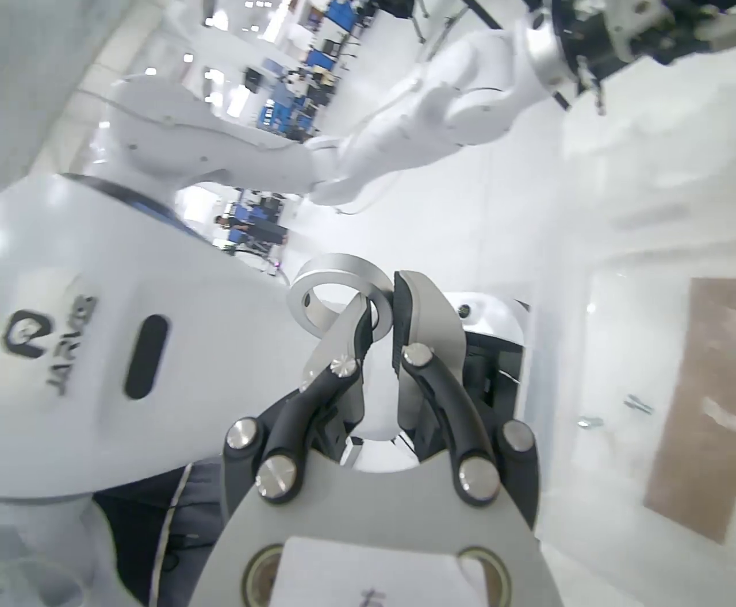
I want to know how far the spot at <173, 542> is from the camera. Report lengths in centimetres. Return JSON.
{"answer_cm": 40.1}
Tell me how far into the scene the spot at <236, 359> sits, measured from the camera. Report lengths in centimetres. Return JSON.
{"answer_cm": 28.7}
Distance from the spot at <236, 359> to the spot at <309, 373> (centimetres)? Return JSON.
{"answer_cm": 24.4}
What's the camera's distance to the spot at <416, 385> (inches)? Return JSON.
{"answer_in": 3.4}
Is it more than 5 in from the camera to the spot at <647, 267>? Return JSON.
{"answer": true}
